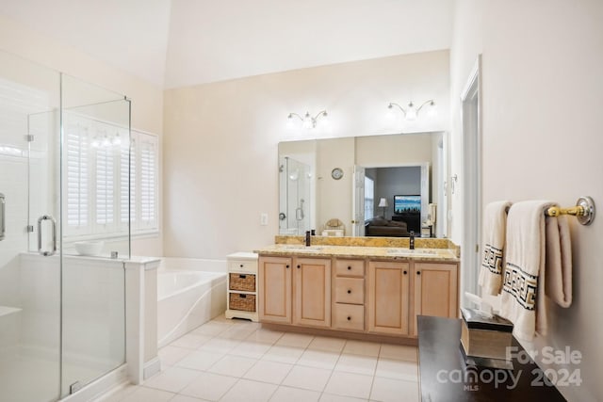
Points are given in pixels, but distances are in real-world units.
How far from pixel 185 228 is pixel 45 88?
223 cm

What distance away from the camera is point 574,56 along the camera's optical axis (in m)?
0.92

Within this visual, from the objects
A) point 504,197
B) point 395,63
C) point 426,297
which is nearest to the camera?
point 504,197

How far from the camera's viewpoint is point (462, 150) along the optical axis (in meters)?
2.60

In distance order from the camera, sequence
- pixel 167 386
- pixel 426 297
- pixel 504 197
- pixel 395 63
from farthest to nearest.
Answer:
pixel 395 63 → pixel 426 297 → pixel 167 386 → pixel 504 197

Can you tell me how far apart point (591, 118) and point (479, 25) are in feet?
4.95

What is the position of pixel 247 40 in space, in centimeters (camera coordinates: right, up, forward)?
(-62, 183, 367)

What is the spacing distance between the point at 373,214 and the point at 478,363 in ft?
8.18

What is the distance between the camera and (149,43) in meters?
3.70

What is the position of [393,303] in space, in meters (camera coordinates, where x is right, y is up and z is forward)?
(0.83, -0.93, 2.93)

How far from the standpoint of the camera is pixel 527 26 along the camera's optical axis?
4.10 ft

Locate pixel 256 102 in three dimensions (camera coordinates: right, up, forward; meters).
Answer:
(-0.55, 1.21, 3.96)

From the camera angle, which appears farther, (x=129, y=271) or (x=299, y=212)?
(x=299, y=212)

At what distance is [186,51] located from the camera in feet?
12.9

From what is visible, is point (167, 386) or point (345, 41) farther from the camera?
point (345, 41)

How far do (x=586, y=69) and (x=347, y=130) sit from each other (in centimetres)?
285

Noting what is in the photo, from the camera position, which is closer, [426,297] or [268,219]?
[426,297]

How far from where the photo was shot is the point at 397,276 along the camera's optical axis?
2.92 m

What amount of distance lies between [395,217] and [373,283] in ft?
2.78

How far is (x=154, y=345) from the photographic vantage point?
2.49 m

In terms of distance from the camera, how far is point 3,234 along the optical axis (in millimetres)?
2160

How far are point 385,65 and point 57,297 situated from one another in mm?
3598

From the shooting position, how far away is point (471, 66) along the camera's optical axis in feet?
7.30
